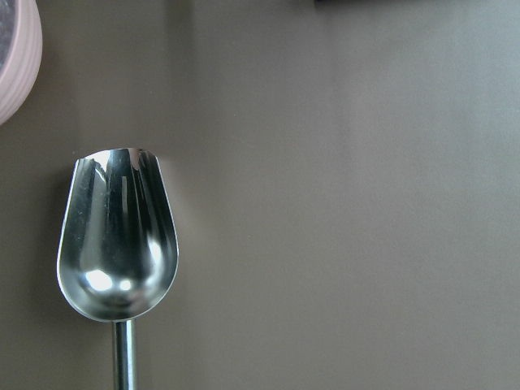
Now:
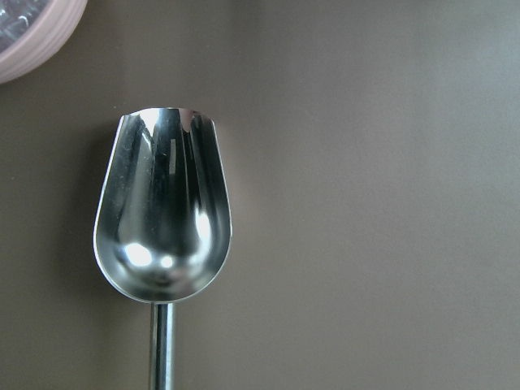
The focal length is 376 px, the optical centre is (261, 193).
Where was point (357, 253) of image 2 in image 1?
[301, 262]
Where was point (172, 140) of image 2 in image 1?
[123, 177]
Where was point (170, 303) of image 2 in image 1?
[128, 321]
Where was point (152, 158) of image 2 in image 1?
[108, 194]
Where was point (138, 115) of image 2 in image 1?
[92, 158]
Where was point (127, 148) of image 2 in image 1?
[84, 187]
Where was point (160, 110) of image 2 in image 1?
[112, 152]
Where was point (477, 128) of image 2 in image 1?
[396, 140]
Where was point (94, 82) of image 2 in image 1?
[53, 133]
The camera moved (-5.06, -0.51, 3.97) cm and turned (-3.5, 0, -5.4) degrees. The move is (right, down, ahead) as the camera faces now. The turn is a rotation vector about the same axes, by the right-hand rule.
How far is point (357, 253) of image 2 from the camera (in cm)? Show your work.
In image 1: (301, 262)
Lens distortion: small
With the camera's turn undone = (301, 262) rotated by (3.5, 0, 5.4) degrees = (295, 242)
Parallax in x = 295 − 357 = -62 px
Pixels from centre = 295 − 261 = 34 px
Depth = (focal length × move right − pixels from centre × move ahead) ÷ parallax = (376 × (-5.06) − 34 × 3.97) ÷ (-62) = (-1902.56 − 134.98) ÷ (-62) = -2037.54 ÷ (-62) = 32.9 cm
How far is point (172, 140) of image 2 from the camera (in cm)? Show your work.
In image 1: (123, 177)
Lens distortion: small
With the camera's turn undone = (123, 177) rotated by (3.5, 0, 5.4) degrees = (125, 141)
Parallax in x = 125 − 172 = -47 px
Pixels from centre = 125 − 261 = -136 px
Depth = (focal length × move right − pixels from centre × move ahead) ÷ parallax = (376 × (-5.06) − (-136) × 3.97) ÷ (-47) = (-1902.56 − (-539.92)) ÷ (-47) = -1362.64 ÷ (-47) = 29.0 cm
